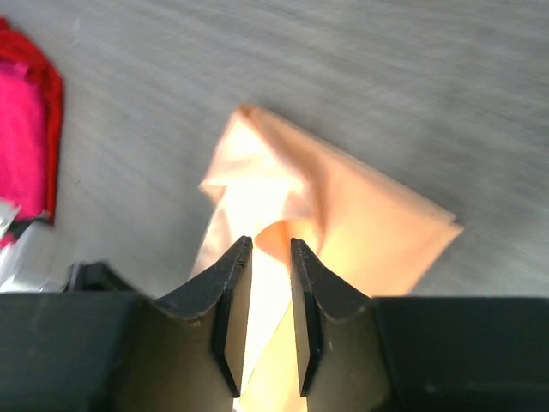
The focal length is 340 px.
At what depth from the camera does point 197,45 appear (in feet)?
0.869

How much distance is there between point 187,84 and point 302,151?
4.87 inches

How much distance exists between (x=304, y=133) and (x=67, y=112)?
0.313m

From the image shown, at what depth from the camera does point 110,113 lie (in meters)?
0.342

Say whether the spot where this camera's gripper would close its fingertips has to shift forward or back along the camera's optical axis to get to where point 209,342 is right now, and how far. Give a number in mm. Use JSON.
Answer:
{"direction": "back", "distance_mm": 82}

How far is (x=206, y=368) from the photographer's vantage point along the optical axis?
6.4 centimetres

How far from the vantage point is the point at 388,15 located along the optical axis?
0.187 meters

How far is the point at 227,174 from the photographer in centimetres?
23.1

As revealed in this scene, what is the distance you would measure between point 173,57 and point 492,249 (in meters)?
0.271

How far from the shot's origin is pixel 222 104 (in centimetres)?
26.1

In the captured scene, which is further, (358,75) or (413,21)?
(358,75)

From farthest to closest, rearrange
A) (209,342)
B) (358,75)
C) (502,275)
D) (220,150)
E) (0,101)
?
(0,101), (220,150), (358,75), (502,275), (209,342)

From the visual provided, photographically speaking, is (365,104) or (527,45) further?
(365,104)

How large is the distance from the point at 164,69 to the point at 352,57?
0.558 feet

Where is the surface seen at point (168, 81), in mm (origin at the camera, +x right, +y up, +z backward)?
(-93, 108, -289)

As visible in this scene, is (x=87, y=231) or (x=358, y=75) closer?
(x=358, y=75)

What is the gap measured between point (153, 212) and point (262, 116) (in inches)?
6.42

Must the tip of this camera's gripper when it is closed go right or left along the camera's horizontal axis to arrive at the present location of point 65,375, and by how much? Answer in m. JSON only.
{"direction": "left", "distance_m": 0.016}

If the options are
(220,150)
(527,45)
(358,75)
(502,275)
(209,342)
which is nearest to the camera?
(209,342)

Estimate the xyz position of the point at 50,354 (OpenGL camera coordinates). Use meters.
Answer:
(-0.021, -0.014, -0.031)

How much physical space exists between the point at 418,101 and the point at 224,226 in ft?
0.529

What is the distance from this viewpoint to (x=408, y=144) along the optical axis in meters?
0.192

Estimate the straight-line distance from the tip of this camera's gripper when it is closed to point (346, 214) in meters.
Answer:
0.085

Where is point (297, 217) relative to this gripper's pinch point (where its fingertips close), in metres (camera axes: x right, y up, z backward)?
(0.016, 0.011, -0.058)

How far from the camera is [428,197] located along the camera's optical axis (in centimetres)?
19.0

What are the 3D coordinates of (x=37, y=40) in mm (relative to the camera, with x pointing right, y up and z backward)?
(-284, 196, -396)

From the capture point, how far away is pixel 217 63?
257 mm
